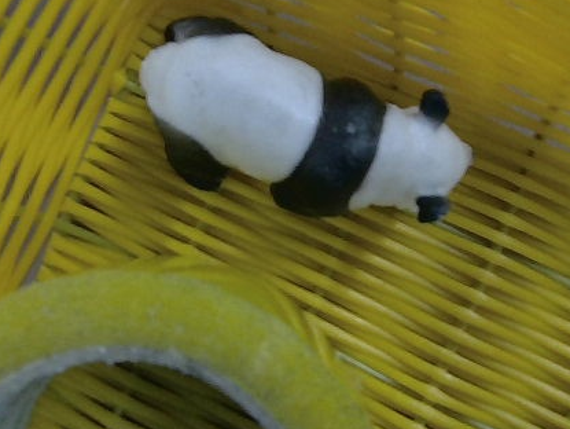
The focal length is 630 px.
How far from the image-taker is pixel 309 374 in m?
0.11

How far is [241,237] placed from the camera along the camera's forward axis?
0.614 feet

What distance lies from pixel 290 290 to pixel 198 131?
59mm

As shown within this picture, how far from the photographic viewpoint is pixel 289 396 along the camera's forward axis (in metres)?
0.11

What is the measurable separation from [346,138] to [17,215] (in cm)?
9.6

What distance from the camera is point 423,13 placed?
0.14m

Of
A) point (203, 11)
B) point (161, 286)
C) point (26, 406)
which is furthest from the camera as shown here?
point (203, 11)

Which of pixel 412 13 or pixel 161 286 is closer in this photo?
pixel 161 286

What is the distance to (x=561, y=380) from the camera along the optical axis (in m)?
0.18

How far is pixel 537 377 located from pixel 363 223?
6.5cm

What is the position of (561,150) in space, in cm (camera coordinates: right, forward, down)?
(7.5, 17.1, -1.7)

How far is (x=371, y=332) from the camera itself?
18.4 cm

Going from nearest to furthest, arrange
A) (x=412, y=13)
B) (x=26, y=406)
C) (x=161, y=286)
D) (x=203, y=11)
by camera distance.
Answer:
(x=161, y=286) → (x=412, y=13) → (x=26, y=406) → (x=203, y=11)

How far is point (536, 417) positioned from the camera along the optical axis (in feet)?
0.60

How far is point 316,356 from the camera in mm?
108

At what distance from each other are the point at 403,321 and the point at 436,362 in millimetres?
15

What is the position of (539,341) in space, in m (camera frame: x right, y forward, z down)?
(0.072, 0.182, 0.036)

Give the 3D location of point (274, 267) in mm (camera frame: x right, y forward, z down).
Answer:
(-3, 187, 15)

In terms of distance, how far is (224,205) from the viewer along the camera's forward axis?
0.19m

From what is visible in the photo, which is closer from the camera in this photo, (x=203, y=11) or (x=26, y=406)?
(x=26, y=406)

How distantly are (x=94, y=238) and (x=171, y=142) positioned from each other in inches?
1.93

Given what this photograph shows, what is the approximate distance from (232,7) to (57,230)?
0.08 meters
